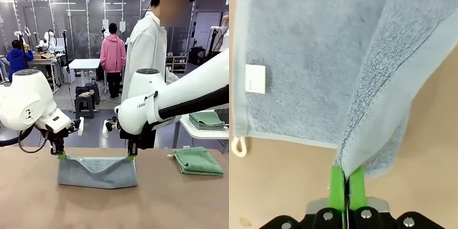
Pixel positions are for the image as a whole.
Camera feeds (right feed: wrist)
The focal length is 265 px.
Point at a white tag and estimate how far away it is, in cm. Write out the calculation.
Location: (257, 77)
Opposite edges: (255, 64), (255, 92)
Span in the image = 92 - 64 = 28 px
True span ~ 3.2 cm
Distance from the camera = focal length * true span / span in the image = 265 * 3.2 / 28 = 30.3 cm
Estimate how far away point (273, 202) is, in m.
0.329
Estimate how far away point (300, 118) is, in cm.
28.9
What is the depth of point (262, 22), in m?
0.270
